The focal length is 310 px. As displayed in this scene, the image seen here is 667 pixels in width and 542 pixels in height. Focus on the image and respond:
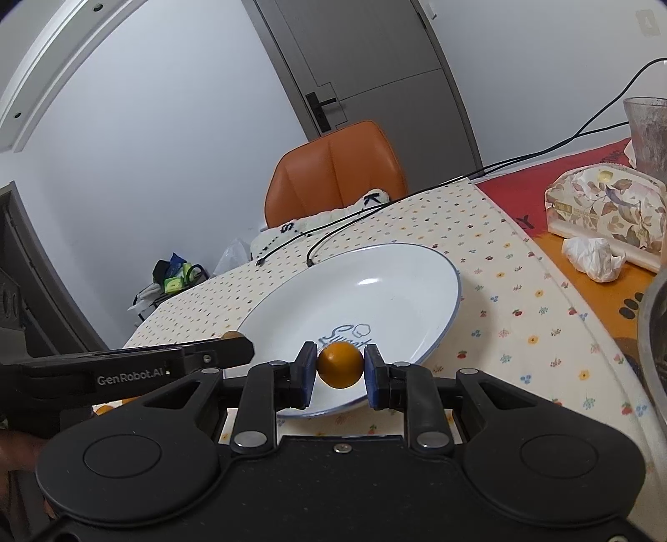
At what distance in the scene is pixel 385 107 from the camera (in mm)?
1485

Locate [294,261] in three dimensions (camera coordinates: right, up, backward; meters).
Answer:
(-0.077, 0.022, -0.497)

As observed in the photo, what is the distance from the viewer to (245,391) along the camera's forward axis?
0.076m

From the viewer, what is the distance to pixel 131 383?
4.27 inches

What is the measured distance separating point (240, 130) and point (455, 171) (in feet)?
4.076

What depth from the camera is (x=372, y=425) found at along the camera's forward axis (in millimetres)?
185

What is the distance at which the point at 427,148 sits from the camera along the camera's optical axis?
1585 mm

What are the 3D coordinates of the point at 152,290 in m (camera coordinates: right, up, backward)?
(-1.296, -0.102, -1.840)

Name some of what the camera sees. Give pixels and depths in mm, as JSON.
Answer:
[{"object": "bright orange kumquat", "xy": [340, 364], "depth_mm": 124}]

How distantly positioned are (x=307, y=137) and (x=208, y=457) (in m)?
1.722

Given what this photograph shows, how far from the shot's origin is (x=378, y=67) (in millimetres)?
1377

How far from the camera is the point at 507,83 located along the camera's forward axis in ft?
2.951

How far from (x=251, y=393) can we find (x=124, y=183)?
2275mm

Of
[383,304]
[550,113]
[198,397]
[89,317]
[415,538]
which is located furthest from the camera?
[89,317]

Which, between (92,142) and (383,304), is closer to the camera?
(383,304)

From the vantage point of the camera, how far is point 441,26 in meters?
1.120

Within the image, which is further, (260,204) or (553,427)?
(260,204)

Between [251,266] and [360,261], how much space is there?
324mm
